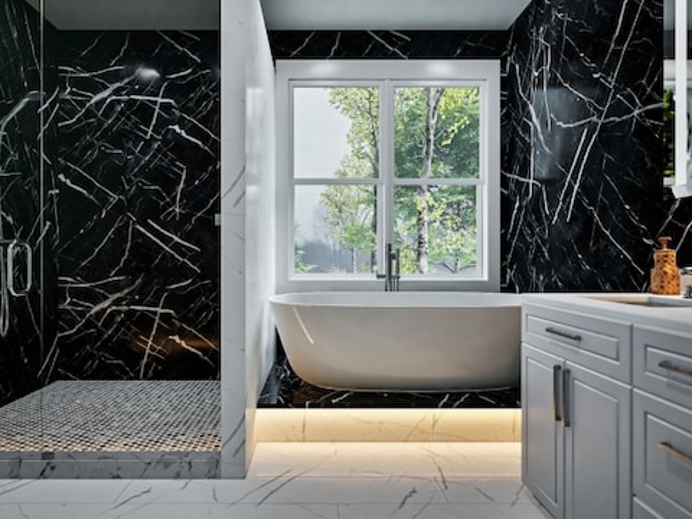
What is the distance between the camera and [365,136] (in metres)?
4.62

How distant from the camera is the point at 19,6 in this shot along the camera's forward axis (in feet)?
10.8

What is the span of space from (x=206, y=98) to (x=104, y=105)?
0.72 metres

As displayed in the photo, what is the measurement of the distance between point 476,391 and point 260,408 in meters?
1.19

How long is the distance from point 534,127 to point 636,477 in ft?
9.12

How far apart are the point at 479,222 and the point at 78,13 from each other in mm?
3181

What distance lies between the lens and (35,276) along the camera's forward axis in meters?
3.48

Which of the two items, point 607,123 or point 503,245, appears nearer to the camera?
point 607,123

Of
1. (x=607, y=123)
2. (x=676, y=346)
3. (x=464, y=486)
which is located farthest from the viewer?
(x=607, y=123)

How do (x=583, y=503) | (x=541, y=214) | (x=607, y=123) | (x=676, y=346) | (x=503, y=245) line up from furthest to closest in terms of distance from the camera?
(x=503, y=245), (x=541, y=214), (x=607, y=123), (x=583, y=503), (x=676, y=346)

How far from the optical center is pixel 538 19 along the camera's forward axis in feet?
12.9

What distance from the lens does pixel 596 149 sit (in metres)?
3.25

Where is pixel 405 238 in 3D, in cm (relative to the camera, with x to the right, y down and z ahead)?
(45, -16, 463)

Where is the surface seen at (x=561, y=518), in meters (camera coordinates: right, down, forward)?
(0.74, 0.89, 2.14)

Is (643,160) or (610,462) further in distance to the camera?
(643,160)

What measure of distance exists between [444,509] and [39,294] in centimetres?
263

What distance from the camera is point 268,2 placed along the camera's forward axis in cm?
389

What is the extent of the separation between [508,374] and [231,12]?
2.35 m

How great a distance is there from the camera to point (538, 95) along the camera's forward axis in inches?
155

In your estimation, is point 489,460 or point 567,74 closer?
point 489,460

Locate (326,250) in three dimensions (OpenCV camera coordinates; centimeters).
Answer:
(-15, -7, 462)

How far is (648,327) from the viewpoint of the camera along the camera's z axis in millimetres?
1671

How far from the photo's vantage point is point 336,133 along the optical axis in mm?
4615
